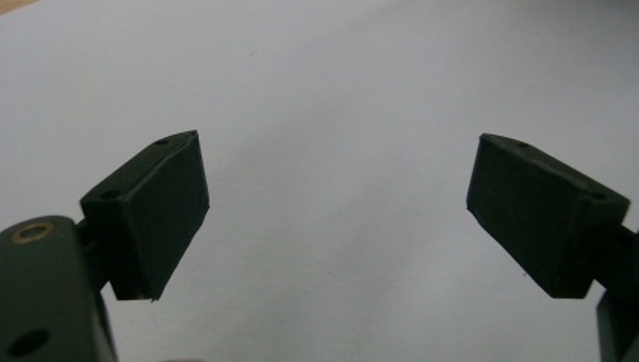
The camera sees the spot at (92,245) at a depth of 6.6cm.
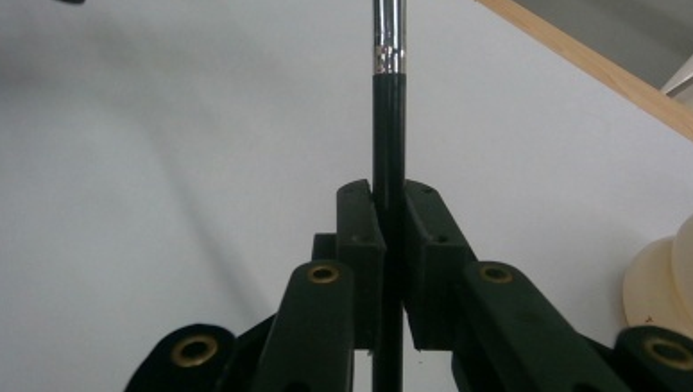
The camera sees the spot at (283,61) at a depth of 30.2cm.
